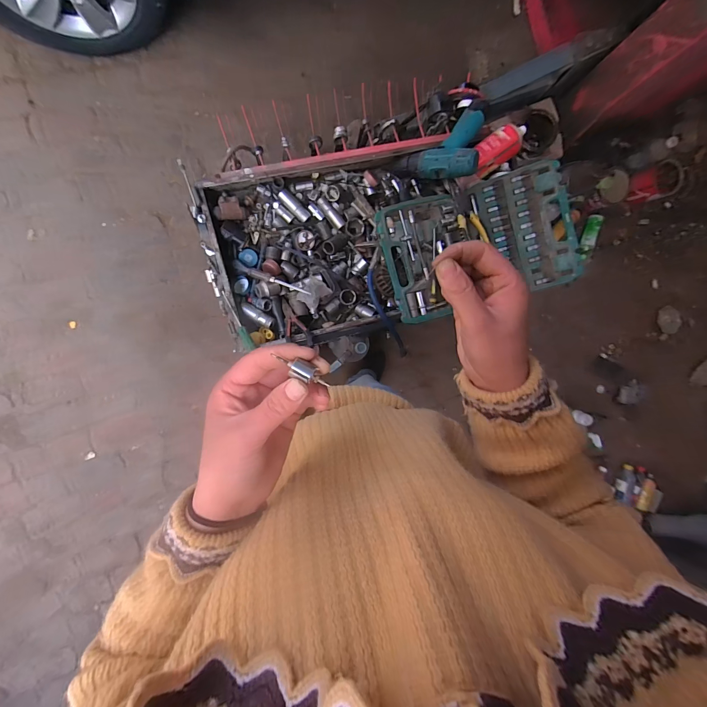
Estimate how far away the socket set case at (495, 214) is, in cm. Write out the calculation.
Edge pixels: (386, 268), (571, 216)
True span: about 39.2 cm
Span in the image = sqrt((571 - 386)^2 + (268 - 216)^2) = 192 px
Focal length: about 320 px
Depth = focal length * true span / span in the image = 320 * 39.2 / 192 = 65.3 cm
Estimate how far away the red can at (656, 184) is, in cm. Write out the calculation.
Edge pixels: (629, 186), (687, 175)
True span: about 23.9 cm
Span in the image = sqrt((687 - 629)^2 + (186 - 175)^2) = 59 px
Depth = focal length * true span / span in the image = 320 * 23.9 / 59 = 129.6 cm
